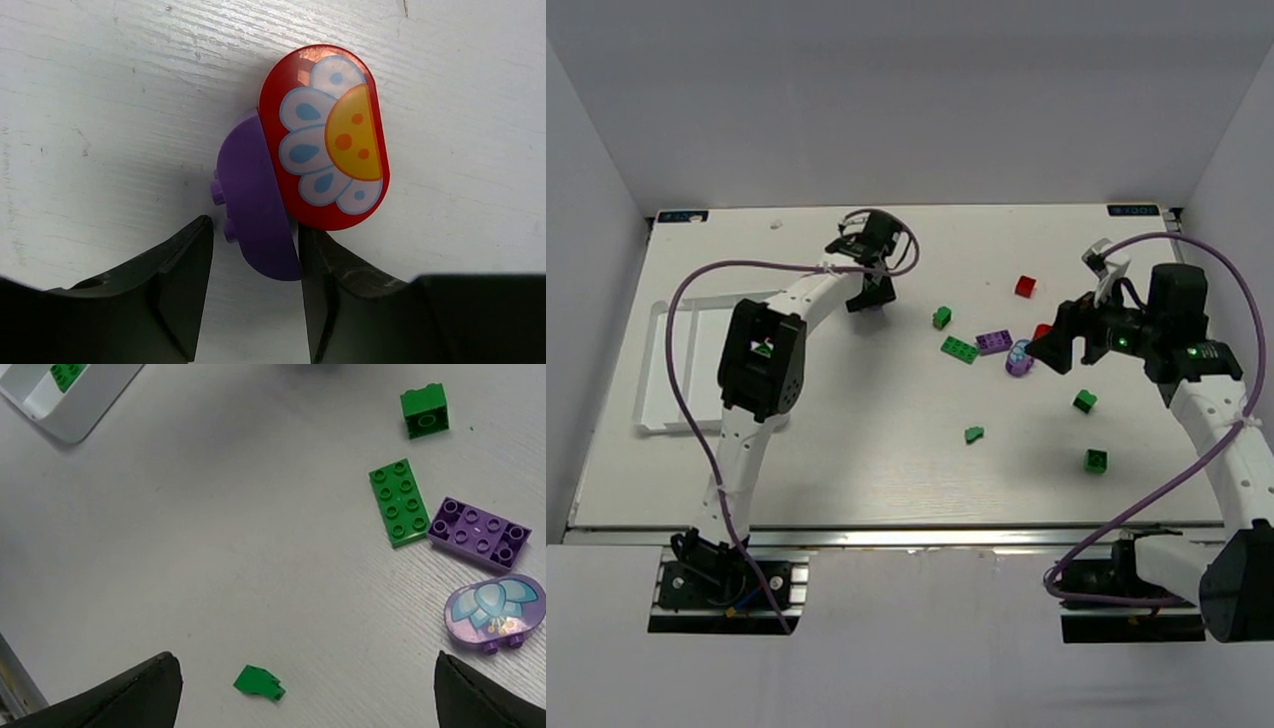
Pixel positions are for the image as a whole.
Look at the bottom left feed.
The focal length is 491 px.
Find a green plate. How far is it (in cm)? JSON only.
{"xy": [399, 500], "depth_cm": 36.6}
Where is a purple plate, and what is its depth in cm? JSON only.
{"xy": [480, 531], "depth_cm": 33.5}
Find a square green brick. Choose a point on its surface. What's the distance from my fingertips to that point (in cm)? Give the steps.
Where the fingertips would meet: at (306, 664), depth ~ 14.9 cm
Square green brick: at (425, 409), depth ~ 35.4 cm
Forward = object depth - fingertip depth = 35.4 - 14.9 = 20.5 cm
Right of the fingertips ~ 7.7 cm
Down from the fingertips ~ -16.2 cm
Distance = sqrt(forward**2 + right**2 + down**2) = sqrt(20.5**2 + 7.7**2 + (-16.2)**2) = 27.2 cm
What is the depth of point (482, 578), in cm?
34.5
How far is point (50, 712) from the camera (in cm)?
9.7
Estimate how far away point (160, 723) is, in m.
0.132
